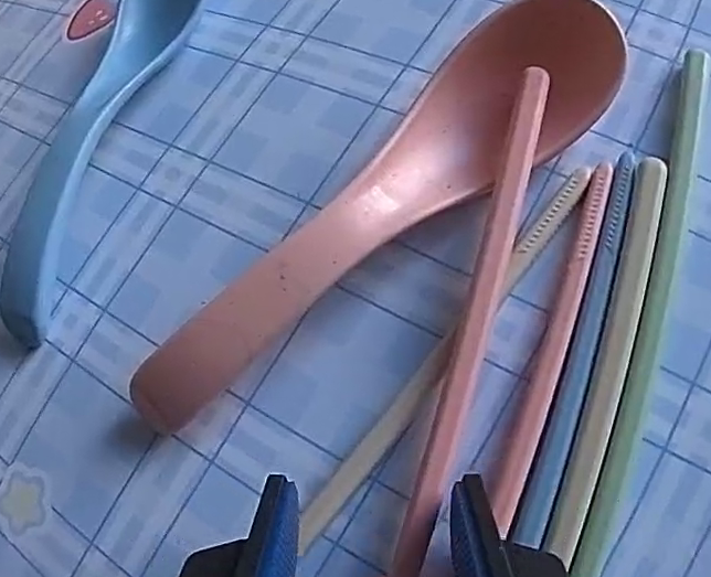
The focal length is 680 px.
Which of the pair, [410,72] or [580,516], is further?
[410,72]

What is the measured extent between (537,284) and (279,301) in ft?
0.19

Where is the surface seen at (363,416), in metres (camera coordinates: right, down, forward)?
(0.002, 0.028, 0.146)

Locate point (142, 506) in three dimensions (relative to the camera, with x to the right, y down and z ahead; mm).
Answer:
(-50, 51, 149)

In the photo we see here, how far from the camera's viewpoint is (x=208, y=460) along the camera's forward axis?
5.91 inches

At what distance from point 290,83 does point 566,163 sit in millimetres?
82

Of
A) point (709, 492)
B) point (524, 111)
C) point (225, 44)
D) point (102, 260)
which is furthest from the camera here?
point (225, 44)

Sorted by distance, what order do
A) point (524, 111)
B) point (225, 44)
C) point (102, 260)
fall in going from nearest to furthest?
point (524, 111), point (102, 260), point (225, 44)

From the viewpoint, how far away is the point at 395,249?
161mm

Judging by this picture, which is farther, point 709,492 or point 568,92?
point 568,92

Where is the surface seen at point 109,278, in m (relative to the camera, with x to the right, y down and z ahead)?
(-0.067, -0.003, 0.177)

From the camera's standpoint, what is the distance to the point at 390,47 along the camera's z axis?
0.19m

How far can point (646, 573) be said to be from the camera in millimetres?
119

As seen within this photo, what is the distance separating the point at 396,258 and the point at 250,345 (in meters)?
0.04

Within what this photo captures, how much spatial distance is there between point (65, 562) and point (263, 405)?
0.07 meters

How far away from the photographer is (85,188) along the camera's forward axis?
0.19 metres

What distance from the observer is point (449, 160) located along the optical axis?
154mm

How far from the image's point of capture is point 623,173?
15.1 centimetres

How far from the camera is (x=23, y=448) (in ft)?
0.53

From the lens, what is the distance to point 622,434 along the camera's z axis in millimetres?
128

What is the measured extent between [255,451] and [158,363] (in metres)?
0.03

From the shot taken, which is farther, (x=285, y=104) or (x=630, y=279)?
(x=285, y=104)

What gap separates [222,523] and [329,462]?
0.03m
